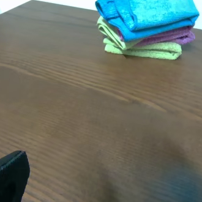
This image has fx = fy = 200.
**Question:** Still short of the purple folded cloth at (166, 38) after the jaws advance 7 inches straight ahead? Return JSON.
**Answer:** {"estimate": true}

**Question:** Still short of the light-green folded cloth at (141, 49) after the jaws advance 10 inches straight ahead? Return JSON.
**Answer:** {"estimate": true}

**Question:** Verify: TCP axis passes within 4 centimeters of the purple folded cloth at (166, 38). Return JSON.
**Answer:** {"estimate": false}

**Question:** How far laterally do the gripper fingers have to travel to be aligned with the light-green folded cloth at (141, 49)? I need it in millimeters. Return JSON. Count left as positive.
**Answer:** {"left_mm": -48}

